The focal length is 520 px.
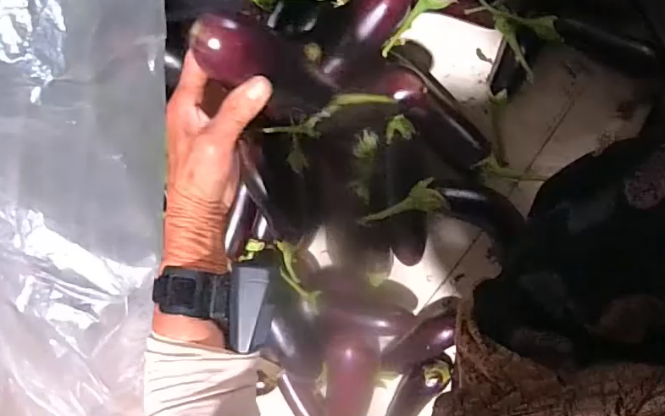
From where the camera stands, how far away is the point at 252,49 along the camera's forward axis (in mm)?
358

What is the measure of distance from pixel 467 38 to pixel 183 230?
1.485 feet

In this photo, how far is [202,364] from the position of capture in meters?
0.368

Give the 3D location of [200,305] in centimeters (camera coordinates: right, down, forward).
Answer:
(-9.9, 7.2, 37.6)

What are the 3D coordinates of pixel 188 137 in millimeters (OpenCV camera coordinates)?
(-109, -53, 381)

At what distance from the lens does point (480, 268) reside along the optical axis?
69.5 centimetres

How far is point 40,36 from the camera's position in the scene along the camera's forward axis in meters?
0.348

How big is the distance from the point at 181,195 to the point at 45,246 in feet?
0.816

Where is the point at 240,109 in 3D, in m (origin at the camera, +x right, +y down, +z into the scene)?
(-0.066, -0.070, 0.363)

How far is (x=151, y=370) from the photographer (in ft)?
1.222

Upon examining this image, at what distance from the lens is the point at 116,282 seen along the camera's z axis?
53.3cm

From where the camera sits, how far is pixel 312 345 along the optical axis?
0.775 meters

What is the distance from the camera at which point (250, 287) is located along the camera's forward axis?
1.247 ft

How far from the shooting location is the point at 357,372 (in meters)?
0.759
